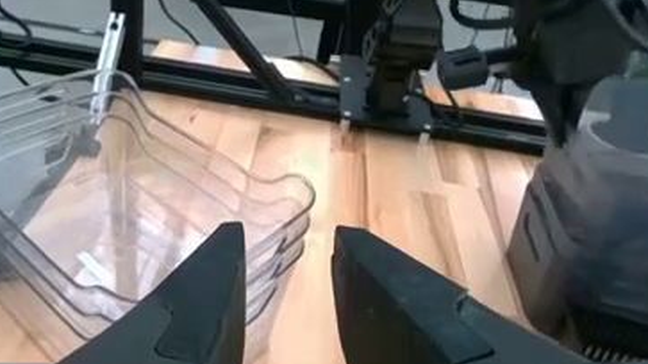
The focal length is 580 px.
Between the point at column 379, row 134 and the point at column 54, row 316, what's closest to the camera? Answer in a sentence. The closer one is the point at column 54, row 316.
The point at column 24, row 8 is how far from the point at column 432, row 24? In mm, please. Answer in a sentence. I get 2860 mm.
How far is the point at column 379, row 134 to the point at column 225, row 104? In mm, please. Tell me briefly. Best guess: 216 mm.
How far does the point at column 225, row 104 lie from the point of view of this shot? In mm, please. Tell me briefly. Around 790 mm.
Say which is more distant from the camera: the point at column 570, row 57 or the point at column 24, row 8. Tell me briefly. Probably the point at column 24, row 8.
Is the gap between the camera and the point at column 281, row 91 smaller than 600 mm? Nope
